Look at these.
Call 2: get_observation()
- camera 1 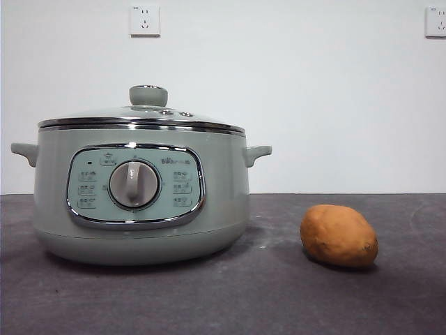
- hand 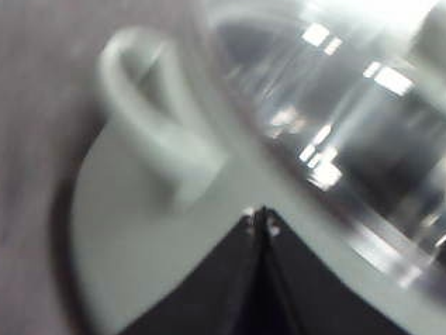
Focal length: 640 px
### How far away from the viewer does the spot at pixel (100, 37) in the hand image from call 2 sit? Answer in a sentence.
The distance from the camera to the spot at pixel (100, 37) in the hand image from call 2 comes out to 509 millimeters.

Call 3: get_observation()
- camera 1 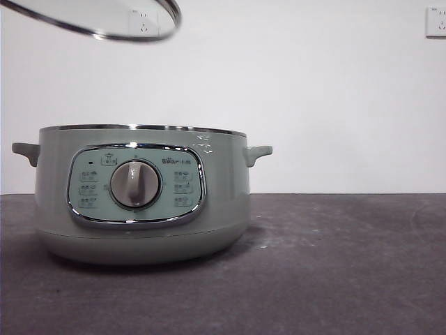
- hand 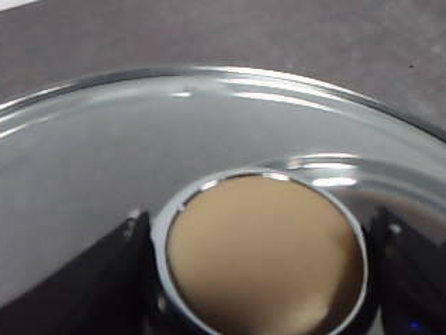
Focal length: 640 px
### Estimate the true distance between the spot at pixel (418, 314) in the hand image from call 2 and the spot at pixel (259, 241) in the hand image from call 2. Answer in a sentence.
The Euclidean distance from the spot at pixel (418, 314) in the hand image from call 2 to the spot at pixel (259, 241) in the hand image from call 2 measures 118 millimeters.

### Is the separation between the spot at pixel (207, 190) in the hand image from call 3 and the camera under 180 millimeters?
Yes

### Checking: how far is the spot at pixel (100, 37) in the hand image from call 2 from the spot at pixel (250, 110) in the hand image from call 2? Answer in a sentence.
The segment joining the spot at pixel (100, 37) in the hand image from call 2 and the spot at pixel (250, 110) in the hand image from call 2 has a length of 317 millimeters.

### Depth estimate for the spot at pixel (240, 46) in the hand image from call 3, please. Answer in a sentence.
The spot at pixel (240, 46) in the hand image from call 3 is at a depth of 667 millimeters.

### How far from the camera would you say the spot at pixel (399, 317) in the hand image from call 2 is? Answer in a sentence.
The camera is separated from the spot at pixel (399, 317) in the hand image from call 2 by 213 millimeters.

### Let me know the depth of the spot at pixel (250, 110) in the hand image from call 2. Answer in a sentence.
Along the camera's viewing axis, the spot at pixel (250, 110) in the hand image from call 2 is 223 millimeters out.

